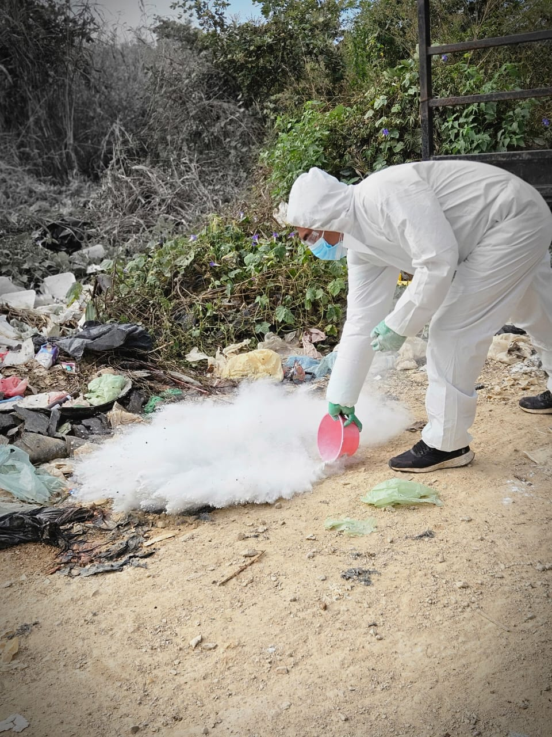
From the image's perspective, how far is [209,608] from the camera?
2.10 m

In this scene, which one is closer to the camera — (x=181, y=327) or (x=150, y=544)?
(x=150, y=544)

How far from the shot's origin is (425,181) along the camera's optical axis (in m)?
2.43

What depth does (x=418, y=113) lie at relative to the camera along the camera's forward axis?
5.59 m

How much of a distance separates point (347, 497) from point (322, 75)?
614cm

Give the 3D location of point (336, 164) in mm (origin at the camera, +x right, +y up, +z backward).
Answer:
(562, 1905, -5855)

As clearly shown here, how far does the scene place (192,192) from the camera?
7.20m

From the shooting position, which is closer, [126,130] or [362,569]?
[362,569]

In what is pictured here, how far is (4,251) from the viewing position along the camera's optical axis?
6141 millimetres

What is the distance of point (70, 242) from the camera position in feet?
22.1

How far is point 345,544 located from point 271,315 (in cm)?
268

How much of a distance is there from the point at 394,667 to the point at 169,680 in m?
0.65

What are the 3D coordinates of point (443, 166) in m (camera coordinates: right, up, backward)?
(0.66, 0.80, -2.49)

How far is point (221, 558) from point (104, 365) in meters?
2.17

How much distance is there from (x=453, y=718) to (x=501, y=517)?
3.19 ft

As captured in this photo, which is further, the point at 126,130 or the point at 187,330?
the point at 126,130

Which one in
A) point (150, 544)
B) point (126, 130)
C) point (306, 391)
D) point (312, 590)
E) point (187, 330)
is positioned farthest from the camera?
point (126, 130)

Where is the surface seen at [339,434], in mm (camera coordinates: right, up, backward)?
(304, -315, -2994)

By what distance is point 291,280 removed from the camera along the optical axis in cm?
486

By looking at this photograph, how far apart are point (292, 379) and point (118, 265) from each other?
2.26m

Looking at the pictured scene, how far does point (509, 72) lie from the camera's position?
225 inches

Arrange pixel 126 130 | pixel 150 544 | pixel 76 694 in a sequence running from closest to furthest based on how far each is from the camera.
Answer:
pixel 76 694 < pixel 150 544 < pixel 126 130

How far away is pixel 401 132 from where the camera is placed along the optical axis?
5.78 metres
